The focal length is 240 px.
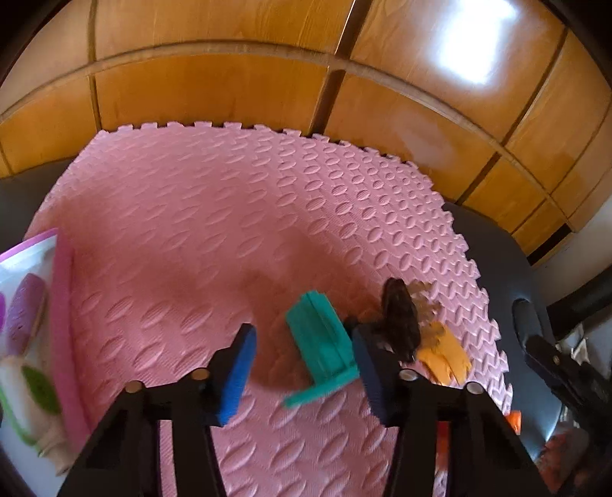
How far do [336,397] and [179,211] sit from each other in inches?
8.00

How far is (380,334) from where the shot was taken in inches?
6.23

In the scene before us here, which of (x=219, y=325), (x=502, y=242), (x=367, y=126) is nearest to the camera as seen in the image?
(x=219, y=325)

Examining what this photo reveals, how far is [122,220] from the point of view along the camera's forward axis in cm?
16.8

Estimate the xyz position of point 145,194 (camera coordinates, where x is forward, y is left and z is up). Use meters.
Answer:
(0.190, 0.161, 0.073)

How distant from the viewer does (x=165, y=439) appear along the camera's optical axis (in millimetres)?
98

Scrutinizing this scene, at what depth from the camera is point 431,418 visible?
0.052 meters

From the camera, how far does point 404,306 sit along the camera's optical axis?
0.451 feet

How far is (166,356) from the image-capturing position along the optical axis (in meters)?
0.129

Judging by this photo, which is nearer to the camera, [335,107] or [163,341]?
[163,341]

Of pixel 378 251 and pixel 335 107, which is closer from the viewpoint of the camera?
pixel 378 251

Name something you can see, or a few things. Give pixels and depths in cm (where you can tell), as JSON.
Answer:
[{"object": "dark studded ball", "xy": [400, 317], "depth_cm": 13.9}, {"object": "pink foam mat", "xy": [230, 214], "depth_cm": 20.4}, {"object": "pink-rimmed tray", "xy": [61, 325]}, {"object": "green-and-white bottle", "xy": [34, 386]}]

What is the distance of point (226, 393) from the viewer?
2.77 inches

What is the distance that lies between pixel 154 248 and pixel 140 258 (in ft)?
0.049

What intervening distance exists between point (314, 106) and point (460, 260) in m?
0.304

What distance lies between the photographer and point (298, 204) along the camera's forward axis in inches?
9.22

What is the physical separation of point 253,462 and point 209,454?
0.099 m

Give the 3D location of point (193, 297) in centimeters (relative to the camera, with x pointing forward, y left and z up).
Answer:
(15.7, 8.1, -2.3)
